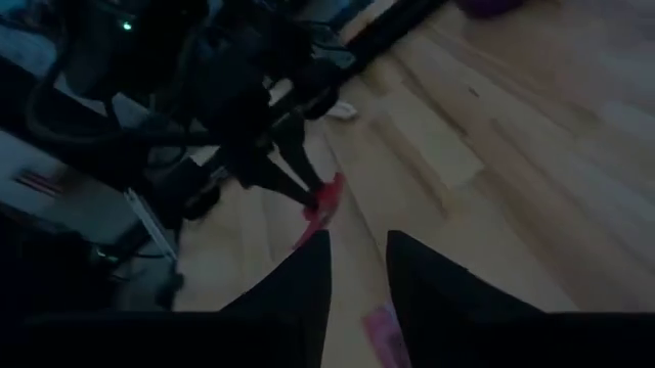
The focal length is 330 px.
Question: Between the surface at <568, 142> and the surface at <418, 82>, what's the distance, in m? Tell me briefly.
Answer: The distance of the surface at <568, 142> from the surface at <418, 82> is about 0.216 meters.

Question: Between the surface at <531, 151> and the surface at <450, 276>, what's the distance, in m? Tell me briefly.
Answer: The distance of the surface at <531, 151> from the surface at <450, 276> is about 0.292 meters.

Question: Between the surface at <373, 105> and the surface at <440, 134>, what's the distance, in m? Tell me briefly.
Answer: The distance of the surface at <373, 105> from the surface at <440, 134> is about 0.136 meters.

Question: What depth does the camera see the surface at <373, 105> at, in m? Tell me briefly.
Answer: Measured from the camera, the surface at <373, 105> is 0.489 meters away.

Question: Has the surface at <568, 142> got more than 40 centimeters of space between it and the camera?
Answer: no

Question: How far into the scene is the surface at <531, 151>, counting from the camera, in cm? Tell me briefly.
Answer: Relative to the camera, the surface at <531, 151> sits at a depth of 31.0 centimeters.

